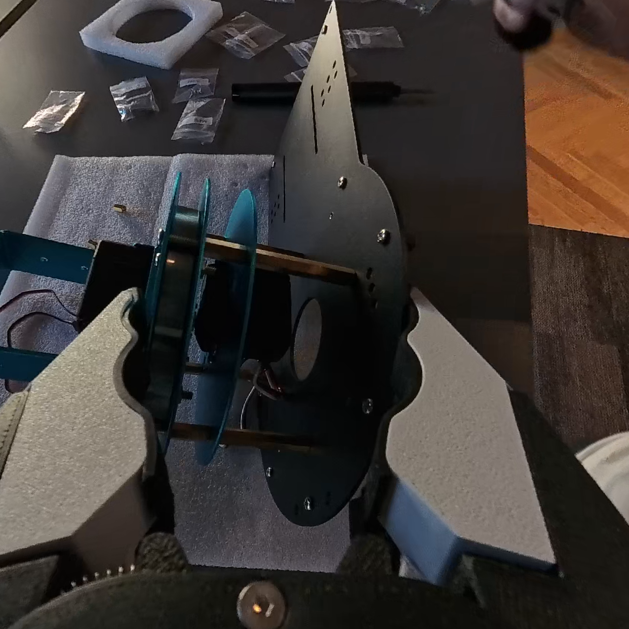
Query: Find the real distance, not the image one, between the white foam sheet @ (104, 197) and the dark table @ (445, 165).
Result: Around 29.1 cm.
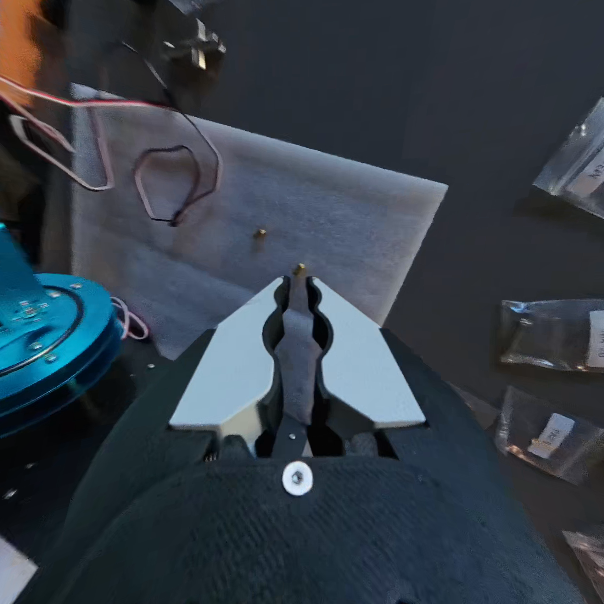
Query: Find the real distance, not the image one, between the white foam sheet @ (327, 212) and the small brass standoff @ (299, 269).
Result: Around 4.2 cm.
